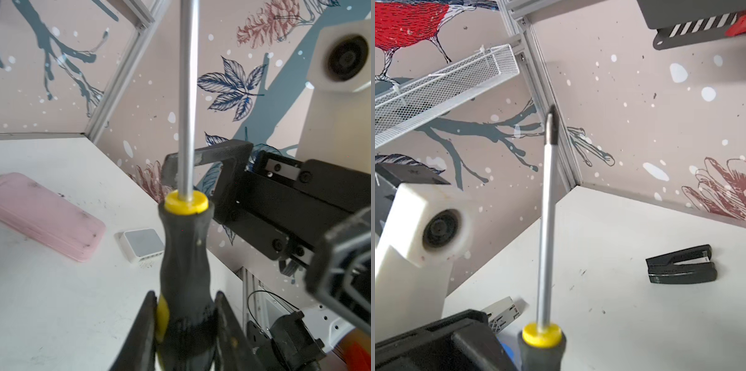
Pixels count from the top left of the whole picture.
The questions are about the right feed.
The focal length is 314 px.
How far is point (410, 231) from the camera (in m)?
0.132
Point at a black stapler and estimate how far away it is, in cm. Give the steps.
Position in the image: (683, 264)
Edge pixels: (648, 276), (712, 261)
Span in the image = √((712 − 648)² + (276 − 261)²) = 66 px
Real span ≈ 9.8 cm
Distance from the camera = focal length × real span / span in the image = 314 × 9.8 / 66 = 46.6 cm
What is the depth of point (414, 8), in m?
0.580
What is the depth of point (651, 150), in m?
0.659
